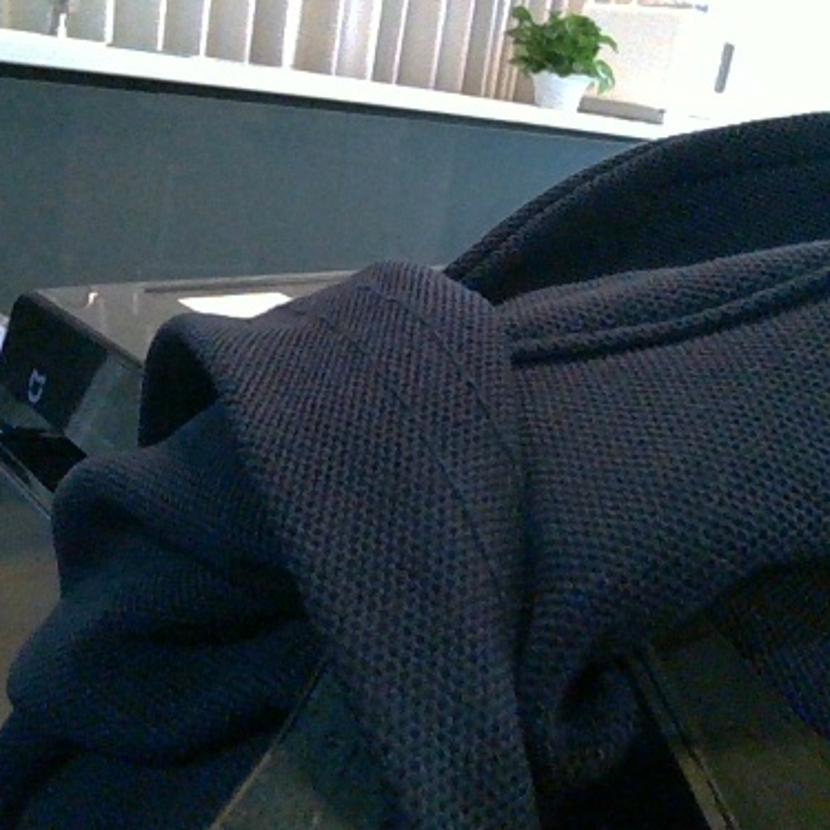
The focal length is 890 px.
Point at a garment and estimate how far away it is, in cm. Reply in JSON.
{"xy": [793, 340], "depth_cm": 8.1}
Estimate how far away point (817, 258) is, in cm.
8.5
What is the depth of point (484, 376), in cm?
7.7
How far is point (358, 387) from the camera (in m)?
0.076
